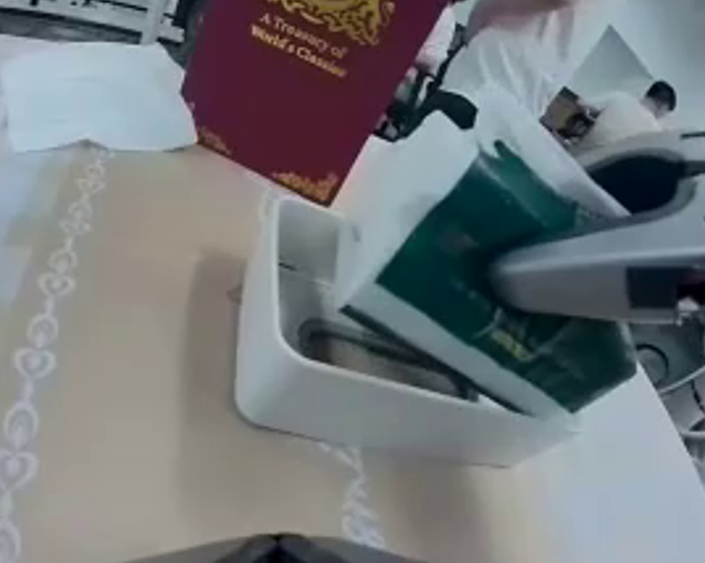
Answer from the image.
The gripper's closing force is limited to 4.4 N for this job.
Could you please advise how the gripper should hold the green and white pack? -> Gently, without squeezing too hard.
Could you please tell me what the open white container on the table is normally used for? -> It is normally used for holding or storing items.
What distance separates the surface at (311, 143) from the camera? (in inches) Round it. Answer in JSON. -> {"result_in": 14}
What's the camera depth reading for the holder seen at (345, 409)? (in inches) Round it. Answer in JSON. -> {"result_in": 7}
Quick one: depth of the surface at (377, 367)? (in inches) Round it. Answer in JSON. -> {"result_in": 10}
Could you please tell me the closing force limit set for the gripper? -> 4.4 N
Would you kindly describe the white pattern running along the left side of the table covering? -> A chain of hearts and loops.
